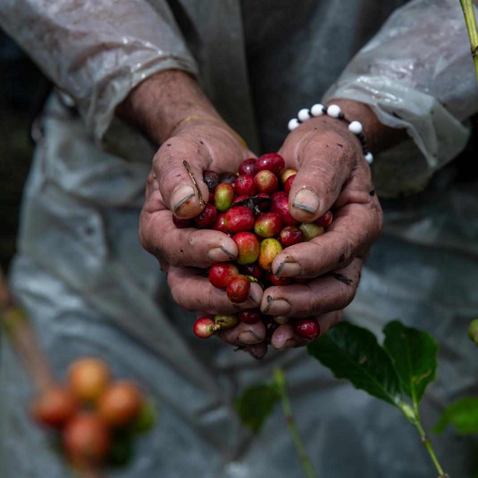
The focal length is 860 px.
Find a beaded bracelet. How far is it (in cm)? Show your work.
Pixel: (332, 114)
Edge pixels: (300, 110), (372, 154)
Span in the image = √((372 − 300)² + (154 − 110)²) = 84 px
Real span ≈ 4.9 cm
Depth = focal length × real span ÷ span in the image = 860 × 4.9 ÷ 84 = 50.2 cm
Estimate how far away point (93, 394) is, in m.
0.302
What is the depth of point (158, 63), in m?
0.521
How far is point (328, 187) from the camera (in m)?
0.413
